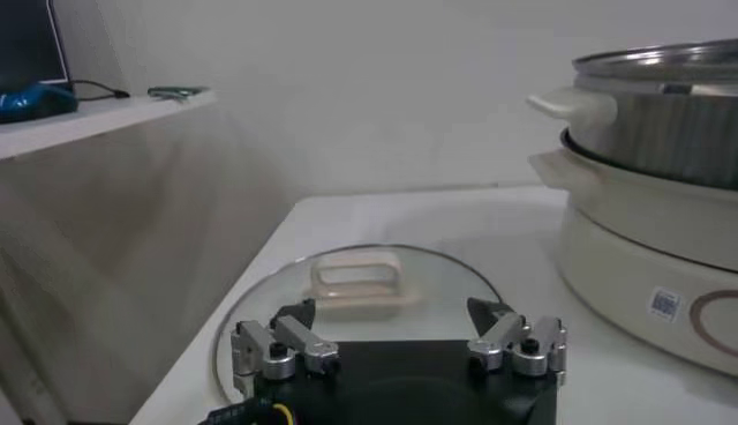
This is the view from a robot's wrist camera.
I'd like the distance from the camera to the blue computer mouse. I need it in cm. 37.9cm
